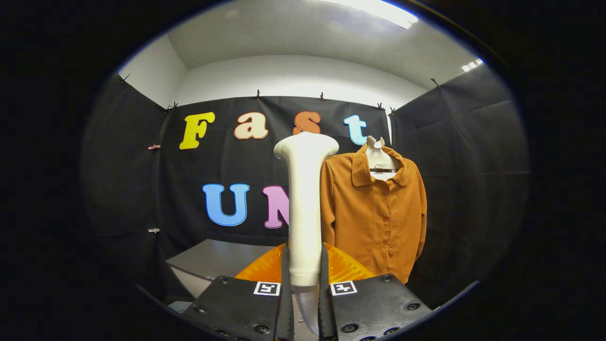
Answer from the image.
The real-world distance between the white plastic garment steamer seen at 304,209 and the rust-orange buttoned shirt seen at 378,218 is approximately forty-three centimetres.
Measured from the camera, the white plastic garment steamer seen at 304,209 is thirteen centimetres away.
The estimated depth of the rust-orange buttoned shirt seen at 378,218 from the camera is forty-seven centimetres.
From the lens, the spot at 290,76 is about one hundred twenty-six centimetres away.
Along the camera's viewing axis, the spot at 249,128 is one hundred one centimetres out.
